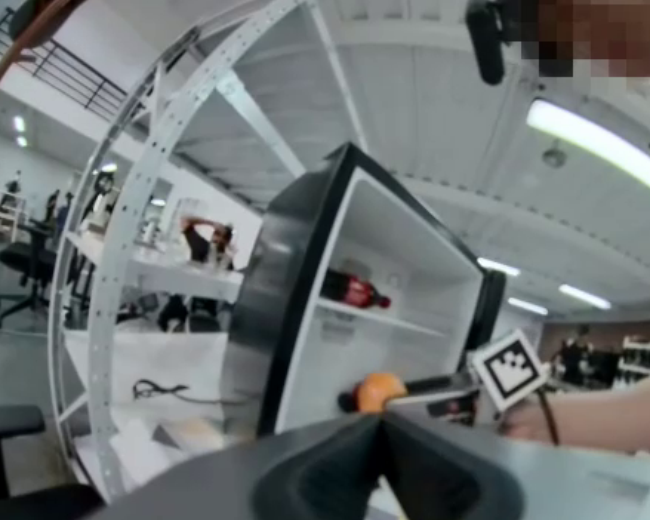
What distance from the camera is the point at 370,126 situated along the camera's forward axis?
222.8cm

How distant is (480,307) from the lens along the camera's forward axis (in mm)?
395

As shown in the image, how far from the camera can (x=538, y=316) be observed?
3.244 metres

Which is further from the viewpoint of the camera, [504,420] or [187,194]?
[187,194]

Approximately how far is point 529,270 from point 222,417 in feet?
15.437

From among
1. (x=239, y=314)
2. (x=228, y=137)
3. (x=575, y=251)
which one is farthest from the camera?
(x=575, y=251)

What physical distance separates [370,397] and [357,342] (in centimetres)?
27.1

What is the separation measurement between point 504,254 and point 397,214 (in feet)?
13.478

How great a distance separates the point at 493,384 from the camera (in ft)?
0.524

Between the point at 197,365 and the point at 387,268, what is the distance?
71.9 centimetres

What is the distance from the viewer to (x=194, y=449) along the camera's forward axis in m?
0.271

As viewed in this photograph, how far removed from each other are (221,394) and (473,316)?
22.44 inches

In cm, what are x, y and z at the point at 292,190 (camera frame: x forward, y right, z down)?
(36.9, -5.4, -11.2)

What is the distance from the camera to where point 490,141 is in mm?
1625

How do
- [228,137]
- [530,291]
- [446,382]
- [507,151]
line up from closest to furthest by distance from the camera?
[446,382], [228,137], [507,151], [530,291]

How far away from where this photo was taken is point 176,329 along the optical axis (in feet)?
5.314

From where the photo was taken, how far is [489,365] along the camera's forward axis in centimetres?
17.1

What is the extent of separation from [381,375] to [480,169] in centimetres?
263.0

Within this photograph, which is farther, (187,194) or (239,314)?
(187,194)

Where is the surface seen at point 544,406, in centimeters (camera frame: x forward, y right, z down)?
(14.2, 24.9, 16.4)

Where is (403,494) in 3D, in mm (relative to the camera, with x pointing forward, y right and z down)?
(61, 29, 103)

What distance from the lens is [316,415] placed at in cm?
43.1
